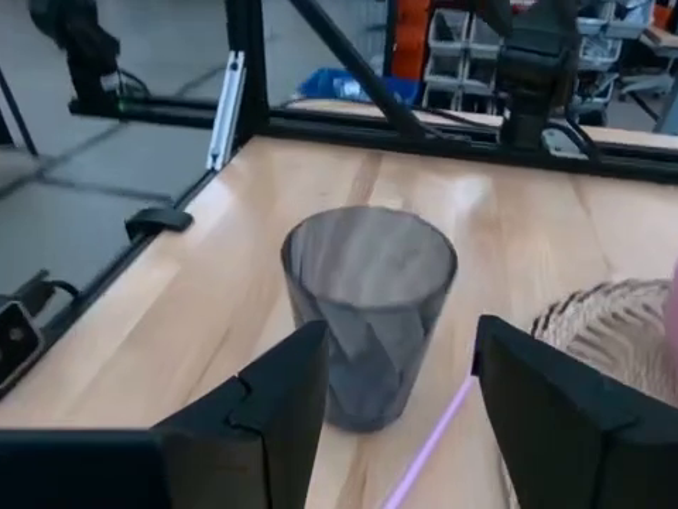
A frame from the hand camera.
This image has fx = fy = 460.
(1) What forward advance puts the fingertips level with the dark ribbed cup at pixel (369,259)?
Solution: 0.161 meters
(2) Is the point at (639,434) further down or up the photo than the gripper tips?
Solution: down
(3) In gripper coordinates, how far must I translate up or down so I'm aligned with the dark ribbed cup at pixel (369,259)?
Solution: down by 0.042 meters
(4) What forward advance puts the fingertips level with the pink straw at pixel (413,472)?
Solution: 0.103 meters
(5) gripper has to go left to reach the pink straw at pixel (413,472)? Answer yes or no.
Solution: no
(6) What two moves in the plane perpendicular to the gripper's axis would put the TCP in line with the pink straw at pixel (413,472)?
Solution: right by 0.023 meters, then down by 0.149 meters
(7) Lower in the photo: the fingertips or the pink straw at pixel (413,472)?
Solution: the pink straw at pixel (413,472)
